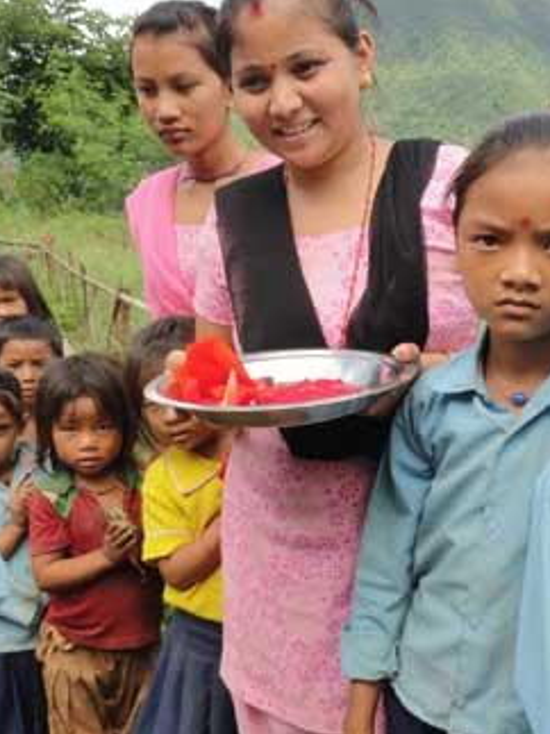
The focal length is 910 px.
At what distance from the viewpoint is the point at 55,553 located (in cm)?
240

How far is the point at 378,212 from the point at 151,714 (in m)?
1.52

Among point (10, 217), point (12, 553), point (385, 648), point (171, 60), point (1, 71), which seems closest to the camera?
point (385, 648)

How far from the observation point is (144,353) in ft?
7.60

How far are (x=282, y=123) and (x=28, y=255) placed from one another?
8.47m

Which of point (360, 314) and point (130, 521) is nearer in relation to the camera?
point (360, 314)

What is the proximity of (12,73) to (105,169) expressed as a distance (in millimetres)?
3214

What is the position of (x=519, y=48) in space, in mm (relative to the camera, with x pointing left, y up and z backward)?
(-8992, 11614, -34062)

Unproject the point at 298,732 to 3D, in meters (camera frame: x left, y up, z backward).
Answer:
(-0.05, -0.72, -1.76)

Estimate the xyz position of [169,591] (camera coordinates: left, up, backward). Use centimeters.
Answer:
(26, -56, -226)

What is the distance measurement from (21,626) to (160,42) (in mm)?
1588

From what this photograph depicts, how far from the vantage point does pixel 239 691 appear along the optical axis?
1829mm

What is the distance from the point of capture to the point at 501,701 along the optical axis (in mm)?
1301

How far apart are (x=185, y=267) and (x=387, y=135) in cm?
88

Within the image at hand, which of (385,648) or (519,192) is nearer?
(519,192)

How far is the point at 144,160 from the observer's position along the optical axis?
58.4 ft

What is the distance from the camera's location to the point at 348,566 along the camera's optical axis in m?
1.63

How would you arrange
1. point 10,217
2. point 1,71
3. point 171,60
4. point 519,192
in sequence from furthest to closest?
point 1,71 > point 10,217 > point 171,60 > point 519,192

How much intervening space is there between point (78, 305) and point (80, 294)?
0.21 meters

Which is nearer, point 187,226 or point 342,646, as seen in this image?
point 342,646

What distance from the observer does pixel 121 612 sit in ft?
7.97

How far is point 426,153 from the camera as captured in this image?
1518mm

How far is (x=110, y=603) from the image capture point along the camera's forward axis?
7.93 feet
